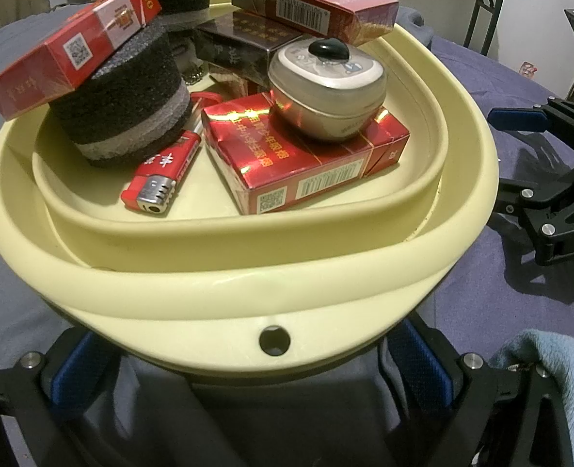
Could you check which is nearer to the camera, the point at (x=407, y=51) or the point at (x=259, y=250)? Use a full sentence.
For the point at (x=407, y=51) versus the point at (x=259, y=250), closer to the camera is the point at (x=259, y=250).
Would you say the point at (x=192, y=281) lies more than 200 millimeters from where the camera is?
no
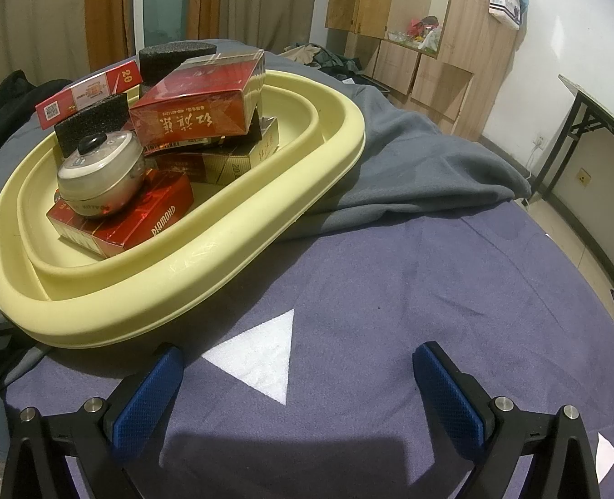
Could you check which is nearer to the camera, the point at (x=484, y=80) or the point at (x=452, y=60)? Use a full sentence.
For the point at (x=484, y=80) versus the point at (x=452, y=60), closer to the camera is the point at (x=452, y=60).
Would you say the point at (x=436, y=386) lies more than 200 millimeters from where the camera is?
no
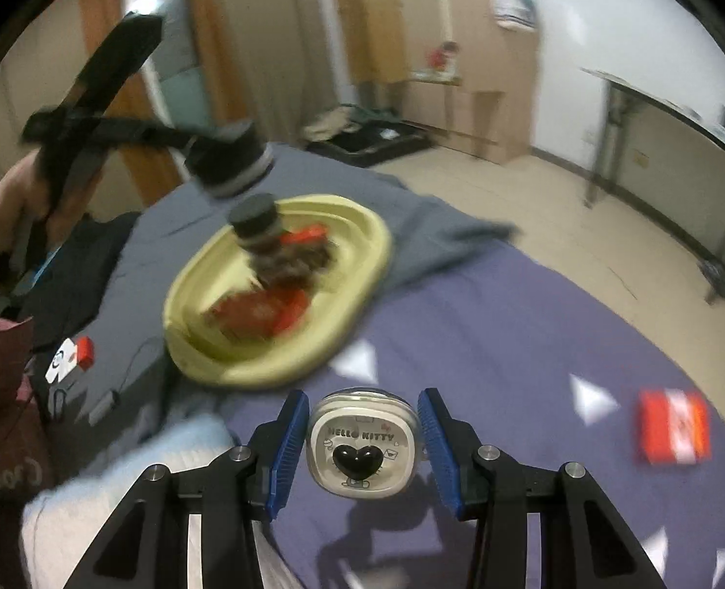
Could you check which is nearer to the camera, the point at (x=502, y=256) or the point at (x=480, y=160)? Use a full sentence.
For the point at (x=502, y=256) versus the point at (x=480, y=160), closer to the camera is the point at (x=502, y=256).
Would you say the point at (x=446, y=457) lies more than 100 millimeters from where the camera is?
no
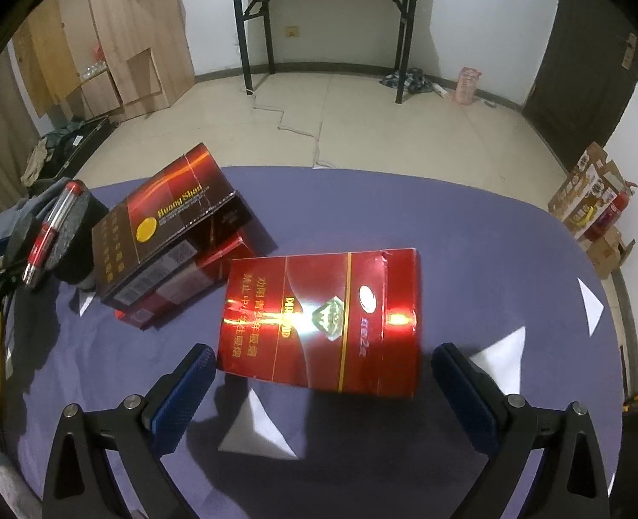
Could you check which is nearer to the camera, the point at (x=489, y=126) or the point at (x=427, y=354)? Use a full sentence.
For the point at (x=489, y=126) versus the point at (x=427, y=354), closer to the camera is the point at (x=427, y=354).
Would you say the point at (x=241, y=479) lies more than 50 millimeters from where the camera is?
yes
